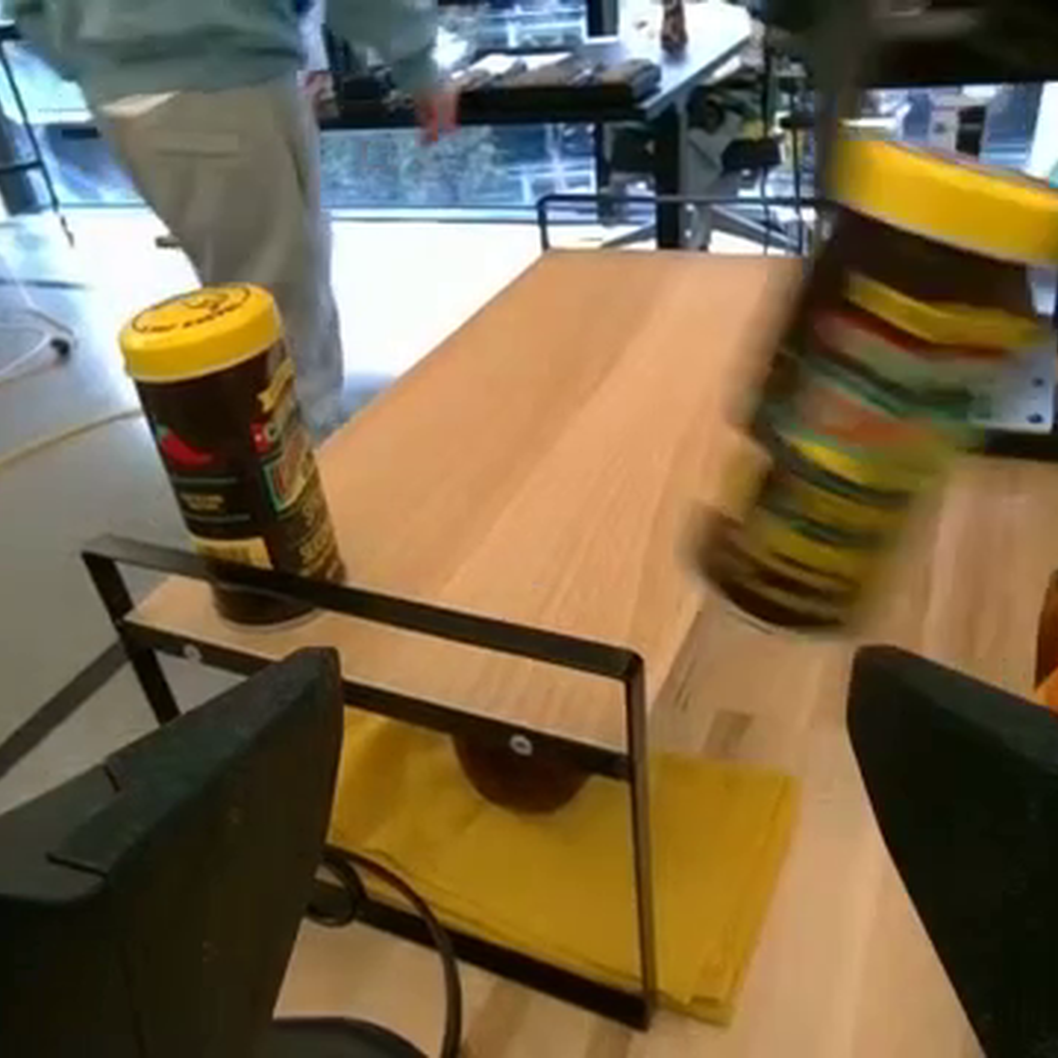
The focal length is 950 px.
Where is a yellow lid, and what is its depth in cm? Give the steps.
Position in the image: (201, 333)
Edges: (123, 358), (273, 308)
Size in the image = √((273 − 123)² + (358 − 308)²) = 158 px
True size ≈ 4.6 cm
Distance = focal length × true size ÷ size in the image = 950 × 4.6 ÷ 158 = 27.7 cm
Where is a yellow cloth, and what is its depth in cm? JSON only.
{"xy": [521, 877], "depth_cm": 40.3}
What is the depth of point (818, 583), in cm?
21.4
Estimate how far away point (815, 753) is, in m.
0.448
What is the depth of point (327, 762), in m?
0.100
